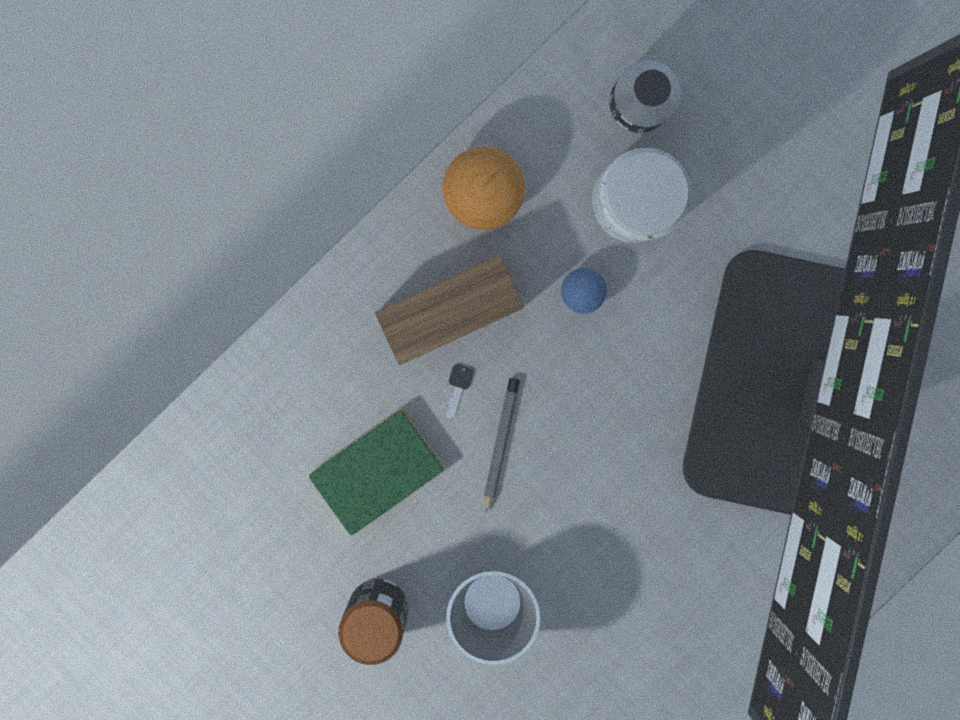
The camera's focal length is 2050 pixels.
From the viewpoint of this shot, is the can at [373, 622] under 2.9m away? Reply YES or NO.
YES
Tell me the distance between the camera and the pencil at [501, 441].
In this image, the depth of the pencil at [501, 441] is roughly 1.78m.
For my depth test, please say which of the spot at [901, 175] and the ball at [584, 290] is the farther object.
Of the pair the spot at [901, 175] and the ball at [584, 290], the one farther out is the ball at [584, 290].
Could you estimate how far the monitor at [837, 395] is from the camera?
The z-distance from the camera to the monitor at [837, 395] is 1.58m.
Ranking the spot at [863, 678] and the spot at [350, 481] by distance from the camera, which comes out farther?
Of the spot at [863, 678] and the spot at [350, 481], the one with the larger depth is the spot at [863, 678].
